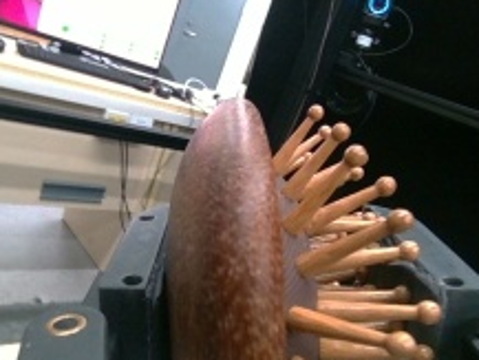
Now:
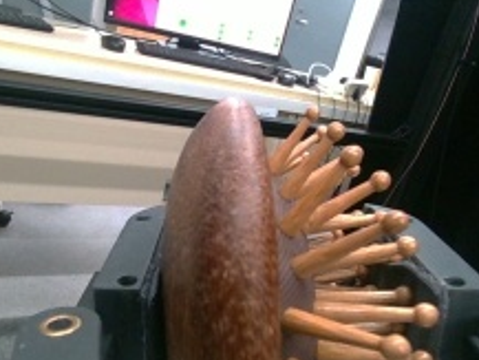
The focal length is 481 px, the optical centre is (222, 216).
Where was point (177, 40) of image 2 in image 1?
[59, 45]
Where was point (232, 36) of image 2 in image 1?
[114, 46]
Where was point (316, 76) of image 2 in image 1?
[192, 90]
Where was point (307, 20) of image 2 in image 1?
[196, 33]
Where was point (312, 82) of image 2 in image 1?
[187, 96]
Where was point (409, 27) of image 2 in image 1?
[267, 57]
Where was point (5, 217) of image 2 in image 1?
out of view
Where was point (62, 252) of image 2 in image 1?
out of view
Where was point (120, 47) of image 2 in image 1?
out of view
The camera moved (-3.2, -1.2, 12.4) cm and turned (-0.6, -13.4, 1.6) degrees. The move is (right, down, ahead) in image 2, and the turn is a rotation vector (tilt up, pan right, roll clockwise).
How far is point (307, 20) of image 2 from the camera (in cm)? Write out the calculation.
In image 1: (196, 33)
Lens distortion: small
Without the rotation = (196, 33) rotated by (0.6, 13.4, -1.6) degrees = (304, 24)
Shift in y = 24 − 20 = 4 px, too small to triangulate
Depth ≈ 471.3 cm
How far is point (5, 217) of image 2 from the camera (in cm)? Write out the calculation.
In image 1: out of view, so can't triangulate
Depth ≈ 173.6 cm
